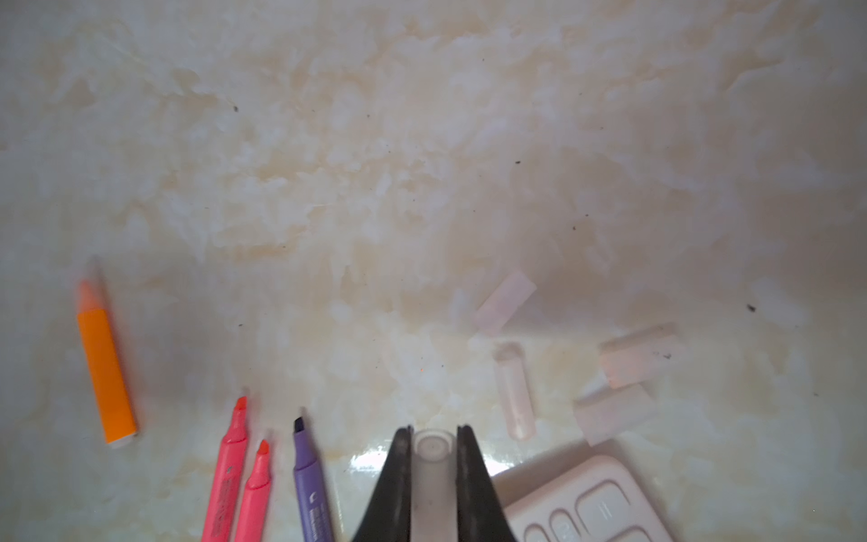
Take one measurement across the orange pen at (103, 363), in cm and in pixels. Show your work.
Physical size: about 12.2 cm
Edge pixels: (83, 280), (123, 443)
Apparent size = sqrt((123 - 83)^2 + (443 - 280)^2) = 168 px
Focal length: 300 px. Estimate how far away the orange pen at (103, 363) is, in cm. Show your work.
Depth = focal length * physical size / apparent size = 300 * 12.2 / 168 = 21.8 cm
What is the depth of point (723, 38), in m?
0.151
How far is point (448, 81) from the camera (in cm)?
18.3
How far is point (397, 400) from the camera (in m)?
0.184
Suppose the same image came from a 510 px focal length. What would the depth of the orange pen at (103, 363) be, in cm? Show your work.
Depth = focal length * physical size / apparent size = 510 * 12.2 / 168 = 37.0 cm
